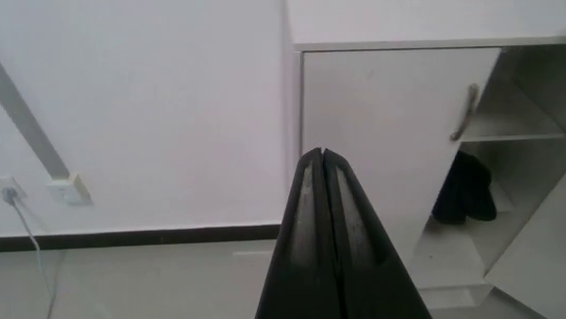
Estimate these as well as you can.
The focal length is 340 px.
| the surface at (525, 69) camera distance | 66.1cm |
| the surface at (545, 217) camera range | 60.6cm |
| estimated depth of the surface at (3, 229) | 99.5cm |
| 3D dist the surface at (525, 69) to the surface at (3, 229) | 137.2cm |
| farther from lens, the surface at (560, 35) or the surface at (527, 215) | the surface at (527, 215) |
| the surface at (36, 230) depth | 99.9cm |
| the surface at (55, 81) depth from viewpoint | 68.5cm |
| the surface at (36, 230) distance from the surface at (55, 81) | 54.6cm |
